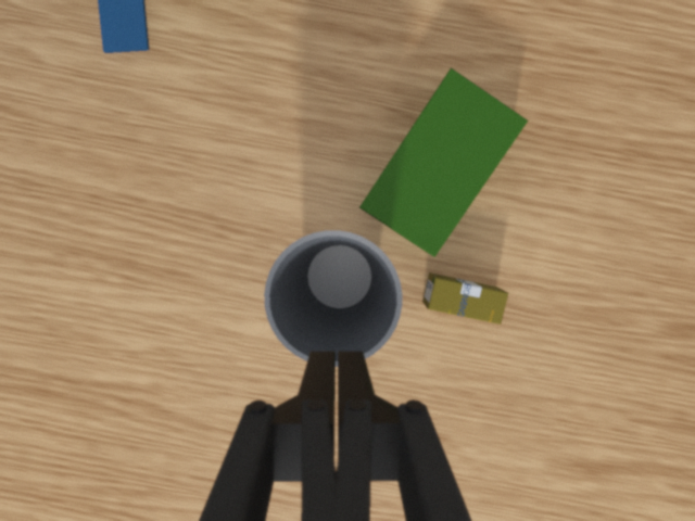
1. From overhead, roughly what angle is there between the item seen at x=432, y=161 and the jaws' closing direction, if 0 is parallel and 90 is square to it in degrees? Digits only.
57
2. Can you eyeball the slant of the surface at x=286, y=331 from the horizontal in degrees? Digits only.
82
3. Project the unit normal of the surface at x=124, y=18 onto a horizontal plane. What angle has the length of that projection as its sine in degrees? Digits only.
0
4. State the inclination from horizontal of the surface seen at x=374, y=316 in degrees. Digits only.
83
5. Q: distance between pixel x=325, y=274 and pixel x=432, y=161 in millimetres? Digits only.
112
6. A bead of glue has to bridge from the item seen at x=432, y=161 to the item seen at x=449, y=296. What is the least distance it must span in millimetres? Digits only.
14
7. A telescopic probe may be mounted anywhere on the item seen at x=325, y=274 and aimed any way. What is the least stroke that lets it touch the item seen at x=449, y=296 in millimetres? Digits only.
35
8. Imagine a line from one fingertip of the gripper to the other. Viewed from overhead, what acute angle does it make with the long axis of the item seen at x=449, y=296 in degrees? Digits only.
11
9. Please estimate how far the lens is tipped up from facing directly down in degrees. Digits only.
6
